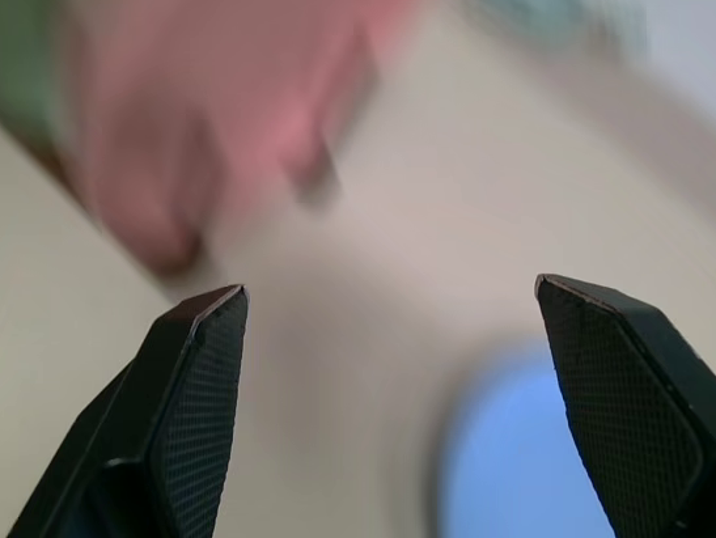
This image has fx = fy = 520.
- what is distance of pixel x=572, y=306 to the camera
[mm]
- About 90 mm
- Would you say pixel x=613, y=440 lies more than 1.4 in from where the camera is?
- Yes
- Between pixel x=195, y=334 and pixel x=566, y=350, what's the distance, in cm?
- About 6.4 cm
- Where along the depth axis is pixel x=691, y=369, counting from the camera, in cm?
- About 6.7 cm
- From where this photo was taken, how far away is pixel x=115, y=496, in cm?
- About 5.8 cm
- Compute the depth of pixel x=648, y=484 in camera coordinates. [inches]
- About 2.7 in
